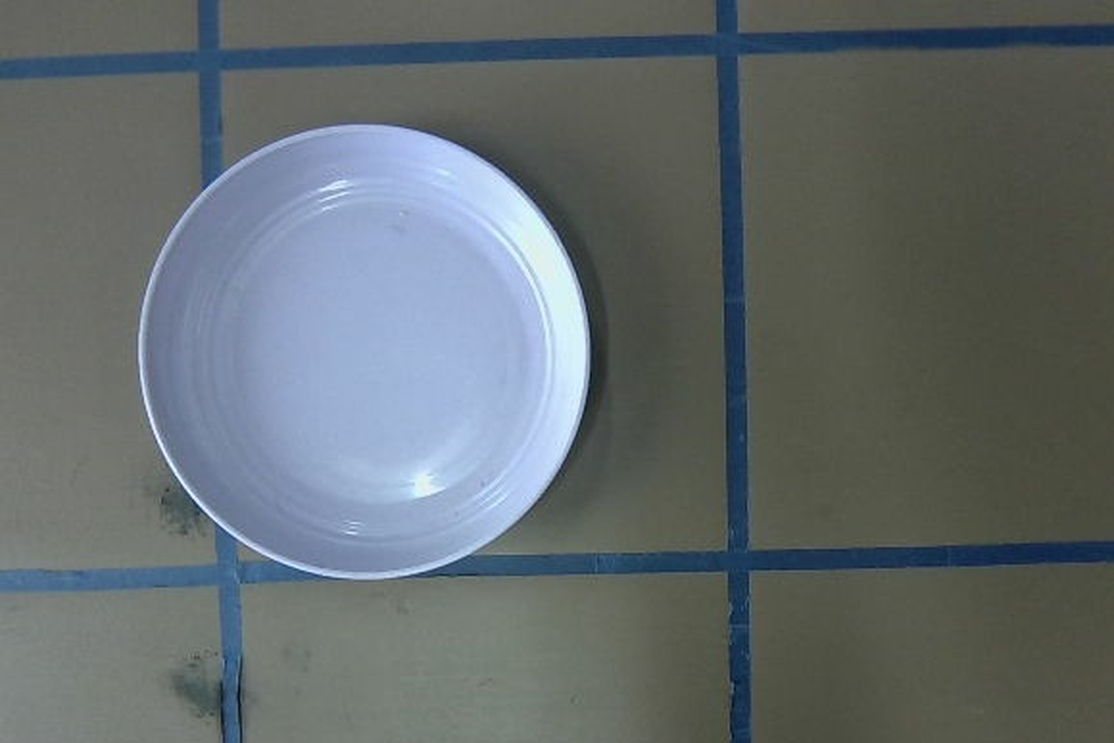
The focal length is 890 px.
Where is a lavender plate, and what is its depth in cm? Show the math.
Position in the image: (365, 354)
Opposite edges: (364, 125), (364, 578)
Span in the image = 578 - 125 = 453 px
Real span ≈ 19.8 cm
Depth = focal length * real span / span in the image = 890 * 19.8 / 453 = 38.9 cm
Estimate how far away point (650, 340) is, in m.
0.411
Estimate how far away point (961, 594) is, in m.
0.412
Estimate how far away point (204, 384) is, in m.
0.402
